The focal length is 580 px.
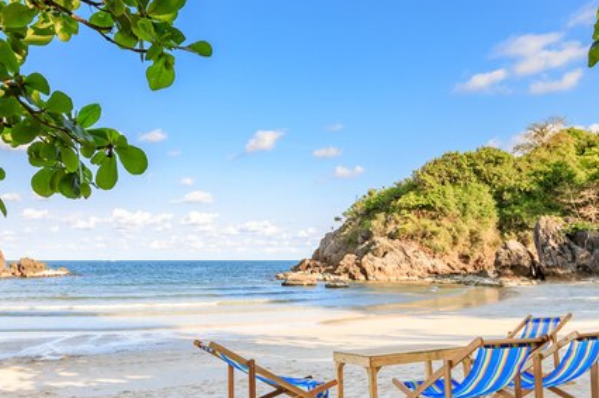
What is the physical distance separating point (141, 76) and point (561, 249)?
33.7 m

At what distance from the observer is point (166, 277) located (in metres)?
55.4

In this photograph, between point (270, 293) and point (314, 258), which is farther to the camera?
point (314, 258)

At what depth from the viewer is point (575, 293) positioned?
863 inches

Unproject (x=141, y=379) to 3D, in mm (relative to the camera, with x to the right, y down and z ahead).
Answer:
(-2100, 2395, 7633)

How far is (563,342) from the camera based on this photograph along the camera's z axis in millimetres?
4163

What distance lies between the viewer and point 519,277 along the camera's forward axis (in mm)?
32651

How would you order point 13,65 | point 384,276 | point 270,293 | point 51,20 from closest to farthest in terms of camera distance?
1. point 13,65
2. point 51,20
3. point 270,293
4. point 384,276

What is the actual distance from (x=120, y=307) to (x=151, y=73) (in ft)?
76.6

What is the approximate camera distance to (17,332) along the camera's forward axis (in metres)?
14.3

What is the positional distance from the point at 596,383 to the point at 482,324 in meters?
9.48

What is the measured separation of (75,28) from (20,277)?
2382 inches

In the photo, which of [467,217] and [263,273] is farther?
[263,273]

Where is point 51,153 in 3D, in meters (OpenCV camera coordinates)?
(-0.49, -0.09, 1.15)

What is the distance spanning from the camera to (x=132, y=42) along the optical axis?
3.64ft

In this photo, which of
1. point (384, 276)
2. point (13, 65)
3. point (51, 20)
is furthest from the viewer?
point (384, 276)

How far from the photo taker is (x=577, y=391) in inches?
225

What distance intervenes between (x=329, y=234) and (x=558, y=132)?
20650 mm

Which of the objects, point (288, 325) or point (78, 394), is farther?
point (288, 325)

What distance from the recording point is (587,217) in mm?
35663

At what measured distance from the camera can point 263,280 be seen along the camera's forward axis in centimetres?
4849

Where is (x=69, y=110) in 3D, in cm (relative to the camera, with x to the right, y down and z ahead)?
(-41, -16, 105)

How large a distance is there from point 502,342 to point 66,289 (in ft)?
124
